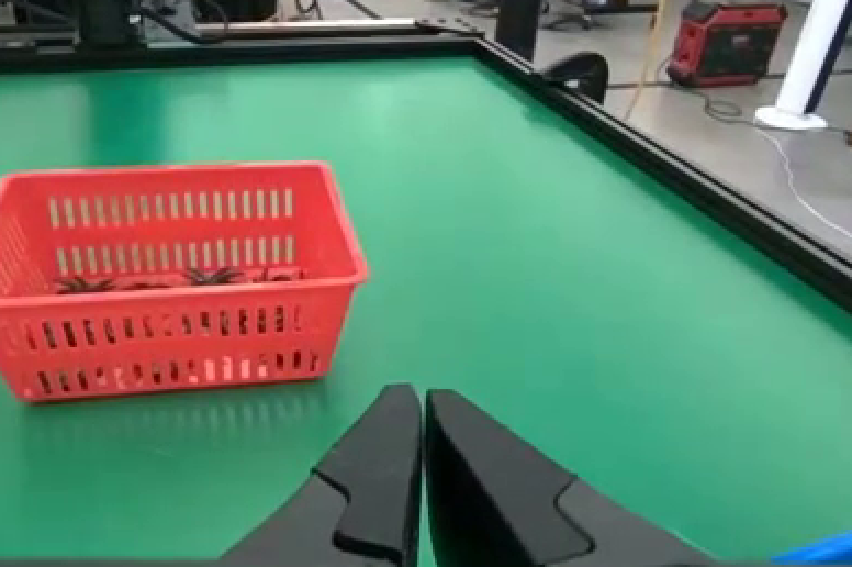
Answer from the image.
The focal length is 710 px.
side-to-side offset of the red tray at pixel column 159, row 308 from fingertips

8.6cm left

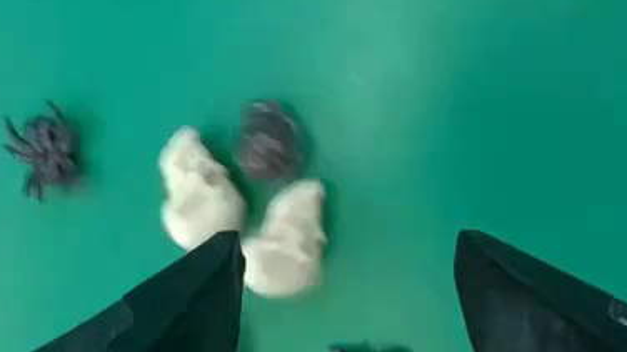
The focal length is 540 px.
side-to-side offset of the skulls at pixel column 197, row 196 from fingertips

3.5cm left

